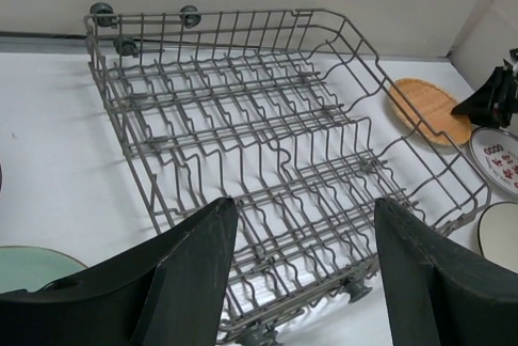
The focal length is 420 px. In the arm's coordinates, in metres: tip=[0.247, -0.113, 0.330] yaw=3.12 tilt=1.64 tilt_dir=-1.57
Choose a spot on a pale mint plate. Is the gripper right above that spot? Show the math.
Pale mint plate: pixel (4, 269)
Going straight down, the gripper lands: below the image
Error right in the image: about -0.195 m
Error up in the image: about 0.101 m
Image right, in the arm's axes = (cos(yaw), sin(yaw)) = (cos(3.12), sin(3.12)) = (-1.000, 0.022)
Image up, in the arm's axes = (-sin(yaw), cos(yaw)) = (-0.022, -1.000)
Move = error right * image right + error up * image up = -0.195 * (-1.000, 0.022) + 0.101 * (-0.022, -1.000) = (0.193, -0.105) m
Target = tip + move = (0.247, -0.113) + (0.193, -0.105) = (0.440, -0.218) m
Length of the move = sqrt(0.193^2 + (-0.105)^2) = 0.220 m
Lined up (within 0.02 m)? 0.220 >= 0.02, so no
